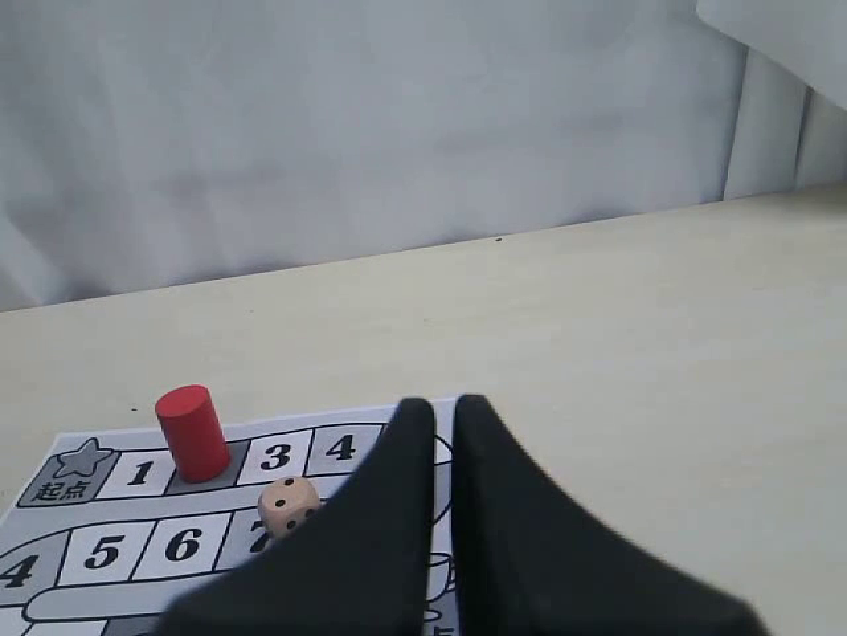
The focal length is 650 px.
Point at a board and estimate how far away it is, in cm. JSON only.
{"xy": [134, 543], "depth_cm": 38.5}
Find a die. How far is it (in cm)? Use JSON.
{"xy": [289, 504], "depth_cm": 35.9}
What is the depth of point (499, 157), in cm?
70.8
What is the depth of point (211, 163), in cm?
67.4
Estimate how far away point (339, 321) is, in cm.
59.9
